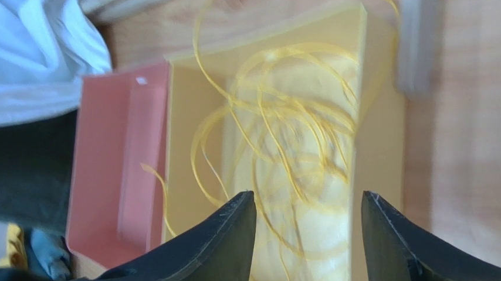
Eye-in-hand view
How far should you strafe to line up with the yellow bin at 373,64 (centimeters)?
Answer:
Right 3.7 cm.
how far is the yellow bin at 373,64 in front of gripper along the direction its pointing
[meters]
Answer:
0.092 m.
